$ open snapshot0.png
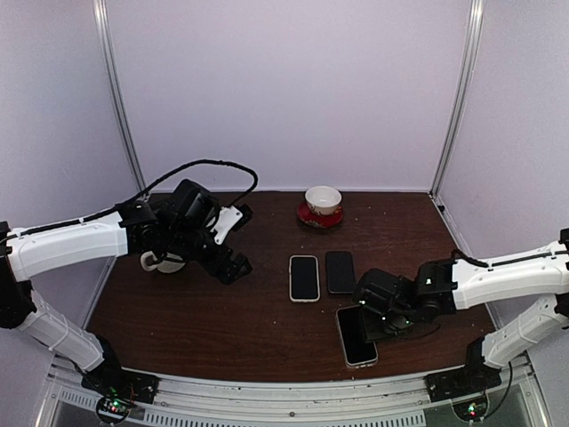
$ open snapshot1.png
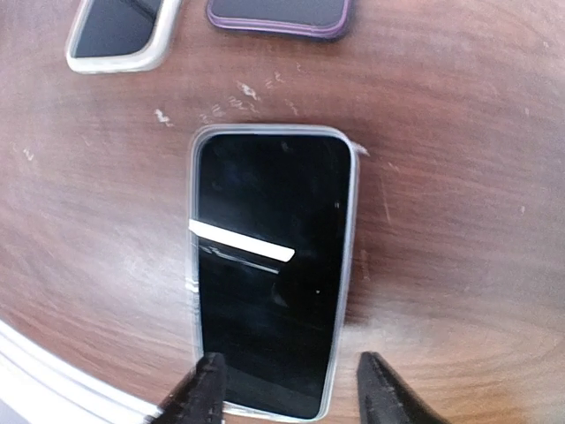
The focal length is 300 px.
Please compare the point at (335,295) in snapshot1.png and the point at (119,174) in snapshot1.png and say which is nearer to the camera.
the point at (335,295) in snapshot1.png
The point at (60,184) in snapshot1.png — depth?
roughly 15.6 cm
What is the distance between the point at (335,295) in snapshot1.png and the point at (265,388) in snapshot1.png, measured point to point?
roughly 6.5 cm
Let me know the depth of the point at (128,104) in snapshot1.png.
roughly 14.7 cm
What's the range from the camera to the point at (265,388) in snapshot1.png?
roughly 13.6 cm
